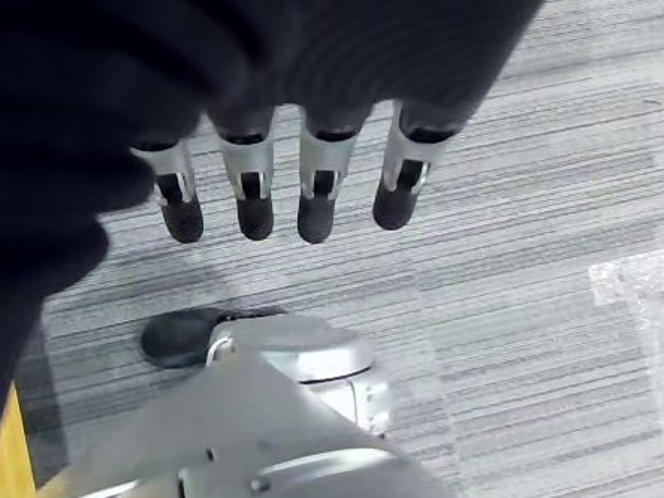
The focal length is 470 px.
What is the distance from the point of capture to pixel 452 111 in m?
0.106

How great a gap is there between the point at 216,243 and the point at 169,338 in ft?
0.422

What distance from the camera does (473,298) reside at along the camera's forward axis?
24.03 inches

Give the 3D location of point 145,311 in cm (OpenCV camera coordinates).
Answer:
(-22.2, 7.5, 53.6)

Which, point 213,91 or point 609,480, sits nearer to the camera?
point 213,91

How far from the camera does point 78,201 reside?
62mm

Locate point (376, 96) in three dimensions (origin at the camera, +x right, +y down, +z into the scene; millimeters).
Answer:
(8, -28, 92)

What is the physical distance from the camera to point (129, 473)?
12.9 cm

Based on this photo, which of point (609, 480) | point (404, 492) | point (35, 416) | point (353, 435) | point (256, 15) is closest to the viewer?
point (256, 15)

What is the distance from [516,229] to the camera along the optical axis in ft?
2.072

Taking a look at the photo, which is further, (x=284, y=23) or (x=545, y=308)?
(x=545, y=308)

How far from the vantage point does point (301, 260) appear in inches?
22.74

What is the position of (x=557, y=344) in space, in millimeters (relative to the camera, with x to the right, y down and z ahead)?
(271, 120, 623)

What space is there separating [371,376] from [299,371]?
0.162ft

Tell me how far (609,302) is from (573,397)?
12.4cm

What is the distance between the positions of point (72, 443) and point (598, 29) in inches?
32.70

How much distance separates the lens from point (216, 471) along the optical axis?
4.94 inches

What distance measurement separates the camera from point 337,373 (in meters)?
0.289

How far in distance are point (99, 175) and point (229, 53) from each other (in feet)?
0.082

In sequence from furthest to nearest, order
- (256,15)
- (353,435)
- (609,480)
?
1. (609,480)
2. (353,435)
3. (256,15)

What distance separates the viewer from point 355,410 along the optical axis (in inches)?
11.49

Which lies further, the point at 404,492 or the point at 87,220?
the point at 404,492

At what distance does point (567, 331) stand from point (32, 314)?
0.659m
